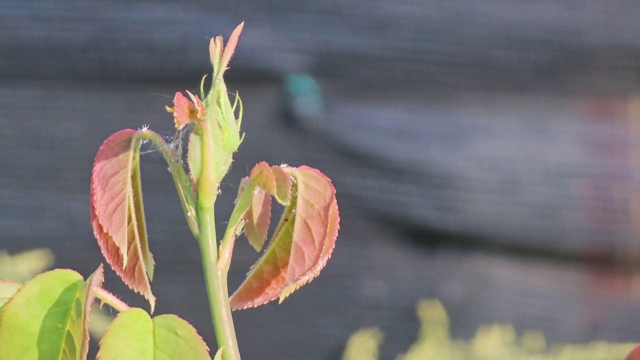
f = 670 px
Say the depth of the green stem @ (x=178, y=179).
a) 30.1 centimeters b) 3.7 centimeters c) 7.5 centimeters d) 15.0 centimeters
d) 15.0 centimeters
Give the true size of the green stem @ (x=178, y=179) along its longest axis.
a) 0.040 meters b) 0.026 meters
b) 0.026 meters
